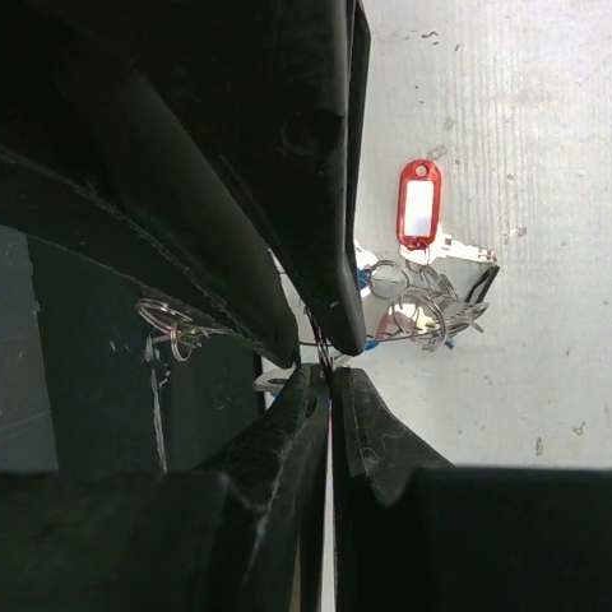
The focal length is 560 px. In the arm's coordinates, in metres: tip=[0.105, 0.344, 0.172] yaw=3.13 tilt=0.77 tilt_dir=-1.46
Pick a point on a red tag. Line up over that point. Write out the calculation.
Red tag: at (421, 177)
Where the gripper would land: (369, 304)
Gap right in the image ≈ 0.028 m
Gap up in the image ≈ 0.070 m
Image right, in the arm's axes = (cos(yaw), sin(yaw)) = (cos(3.13), sin(3.13)) = (-1.000, 0.012)
Image up, in the arm's axes = (-sin(yaw), cos(yaw)) = (-0.012, -1.000)
Move = gap right × image right + gap up × image up = 0.028 × (-1.000, 0.012) + 0.070 × (-0.012, -1.000) = (-0.029, -0.070) m
Target = tip + move = (0.105, 0.344) + (-0.029, -0.070) = (0.076, 0.274) m
Distance to move = √((-0.029)² + (-0.070)²) = 0.076 m
Already lined up (within 0.02 m)? 0.076 ≥ 0.02, so no
